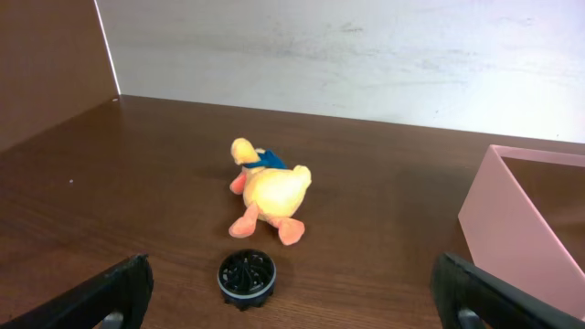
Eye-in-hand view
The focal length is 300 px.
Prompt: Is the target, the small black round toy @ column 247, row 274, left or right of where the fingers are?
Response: Left

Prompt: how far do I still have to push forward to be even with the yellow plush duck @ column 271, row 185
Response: About 20.9 centimeters

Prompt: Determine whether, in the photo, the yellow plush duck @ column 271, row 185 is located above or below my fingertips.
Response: Above

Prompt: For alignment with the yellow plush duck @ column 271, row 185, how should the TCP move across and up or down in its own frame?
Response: Left: 2.4 centimeters, down: 9.0 centimeters

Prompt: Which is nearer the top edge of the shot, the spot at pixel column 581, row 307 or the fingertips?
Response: The fingertips

